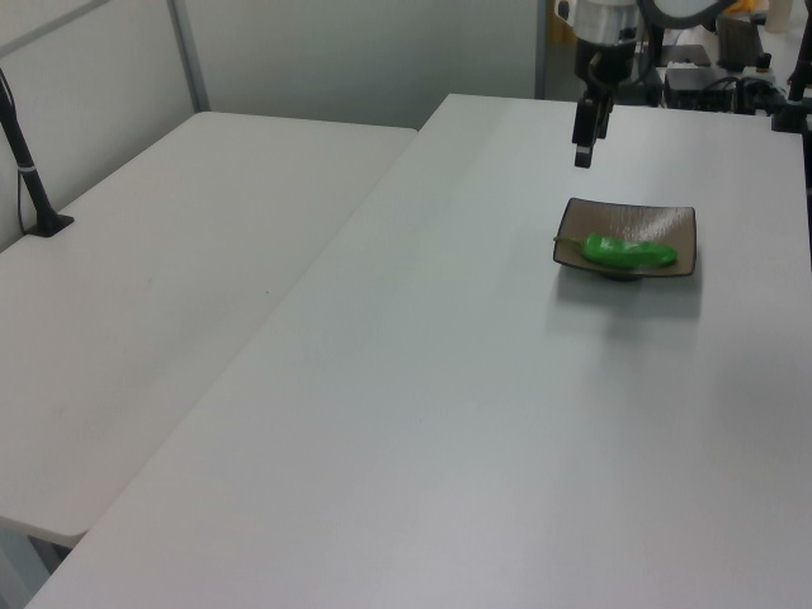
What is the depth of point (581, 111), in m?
1.001
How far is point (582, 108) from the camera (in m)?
0.999
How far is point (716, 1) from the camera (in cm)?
81.7
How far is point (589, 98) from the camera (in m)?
1.013
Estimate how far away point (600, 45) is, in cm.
97.8
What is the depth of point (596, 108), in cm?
99.2
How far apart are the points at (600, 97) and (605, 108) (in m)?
0.024
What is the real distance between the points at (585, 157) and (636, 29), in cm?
17.4
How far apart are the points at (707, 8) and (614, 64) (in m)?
0.171
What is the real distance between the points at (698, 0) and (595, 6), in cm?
15.4
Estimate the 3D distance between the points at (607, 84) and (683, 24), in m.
0.164
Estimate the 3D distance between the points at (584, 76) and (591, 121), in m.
0.061
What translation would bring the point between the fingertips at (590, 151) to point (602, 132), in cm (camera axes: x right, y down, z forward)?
2.2, -3.2, 2.3
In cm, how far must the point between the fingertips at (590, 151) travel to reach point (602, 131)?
4.6
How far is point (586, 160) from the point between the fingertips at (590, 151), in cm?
5.8
